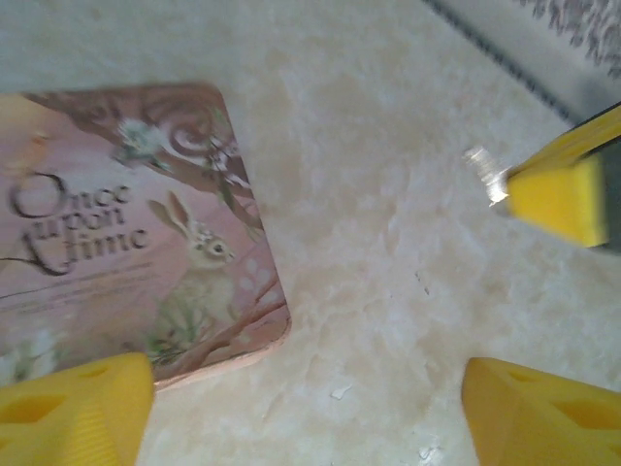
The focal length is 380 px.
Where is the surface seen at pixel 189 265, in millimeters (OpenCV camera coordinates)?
(-59, 15, 197)

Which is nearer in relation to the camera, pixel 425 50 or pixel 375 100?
pixel 375 100

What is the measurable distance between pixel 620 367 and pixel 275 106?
393 millimetres

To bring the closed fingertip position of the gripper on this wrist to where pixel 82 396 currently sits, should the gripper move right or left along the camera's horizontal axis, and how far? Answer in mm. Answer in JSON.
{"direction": "left", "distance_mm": 42}

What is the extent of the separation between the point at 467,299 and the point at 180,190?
252 millimetres

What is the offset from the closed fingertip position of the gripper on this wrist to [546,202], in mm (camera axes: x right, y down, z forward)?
(91, -47, 49)

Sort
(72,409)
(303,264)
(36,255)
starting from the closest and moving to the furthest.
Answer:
(72,409) < (36,255) < (303,264)

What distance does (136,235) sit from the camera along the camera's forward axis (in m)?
0.20

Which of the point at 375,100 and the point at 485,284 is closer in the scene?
the point at 485,284

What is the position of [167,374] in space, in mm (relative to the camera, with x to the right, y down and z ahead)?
(-63, 63, 174)

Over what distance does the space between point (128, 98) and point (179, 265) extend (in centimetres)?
11.3

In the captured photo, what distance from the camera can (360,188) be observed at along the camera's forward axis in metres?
0.35

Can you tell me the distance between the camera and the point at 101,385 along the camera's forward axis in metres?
0.07

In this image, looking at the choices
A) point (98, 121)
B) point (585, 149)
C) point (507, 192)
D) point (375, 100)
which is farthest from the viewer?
point (375, 100)

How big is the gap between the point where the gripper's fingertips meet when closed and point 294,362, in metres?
0.19

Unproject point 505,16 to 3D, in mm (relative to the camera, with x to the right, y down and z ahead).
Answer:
(269, -294, 506)

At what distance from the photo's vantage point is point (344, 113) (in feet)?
1.27

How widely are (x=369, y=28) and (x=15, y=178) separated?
1.338 ft

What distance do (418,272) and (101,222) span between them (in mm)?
245

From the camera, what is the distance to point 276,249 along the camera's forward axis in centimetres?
30.5

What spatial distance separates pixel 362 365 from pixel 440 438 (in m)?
0.07

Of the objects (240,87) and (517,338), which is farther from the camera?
(240,87)

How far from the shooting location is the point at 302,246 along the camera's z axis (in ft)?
1.03

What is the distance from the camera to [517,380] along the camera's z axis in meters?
0.08

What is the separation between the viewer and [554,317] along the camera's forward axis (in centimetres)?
34.0

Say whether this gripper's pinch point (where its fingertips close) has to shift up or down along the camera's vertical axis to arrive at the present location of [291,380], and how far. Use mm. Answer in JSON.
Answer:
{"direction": "down", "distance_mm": 67}

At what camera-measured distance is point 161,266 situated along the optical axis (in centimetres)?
19.4
